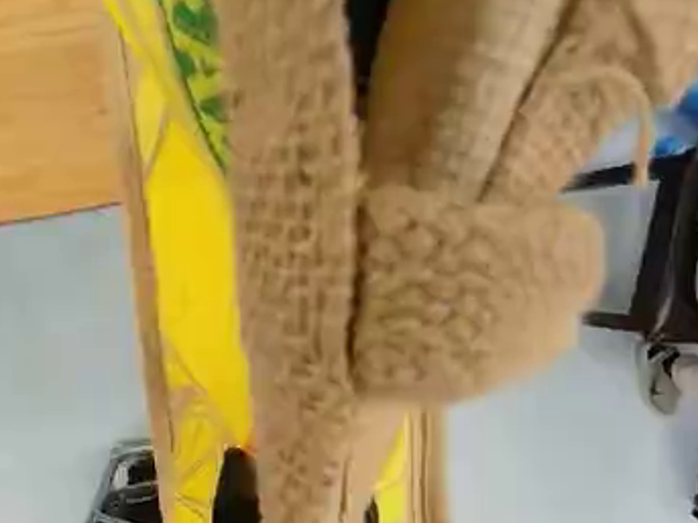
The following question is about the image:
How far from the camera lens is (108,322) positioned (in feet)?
3.716

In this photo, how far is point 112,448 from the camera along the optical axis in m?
1.116

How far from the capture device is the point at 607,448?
1633mm

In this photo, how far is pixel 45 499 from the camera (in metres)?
1.059

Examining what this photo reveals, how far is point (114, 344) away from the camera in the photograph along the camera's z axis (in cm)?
113.5

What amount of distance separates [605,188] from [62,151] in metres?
1.469

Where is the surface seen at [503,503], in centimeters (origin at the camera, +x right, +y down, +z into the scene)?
(49.4, 76.7, 150.3)

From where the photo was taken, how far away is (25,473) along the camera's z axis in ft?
3.437

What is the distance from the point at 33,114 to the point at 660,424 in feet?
6.414

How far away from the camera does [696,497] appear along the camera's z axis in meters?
1.757

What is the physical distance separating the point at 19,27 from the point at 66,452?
972 millimetres

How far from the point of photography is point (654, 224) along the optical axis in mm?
1204

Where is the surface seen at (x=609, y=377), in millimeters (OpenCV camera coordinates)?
(835, 383, 1635)

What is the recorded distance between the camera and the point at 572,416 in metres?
1.589

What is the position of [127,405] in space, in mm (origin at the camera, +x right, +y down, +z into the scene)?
(-554, 360, 1135)
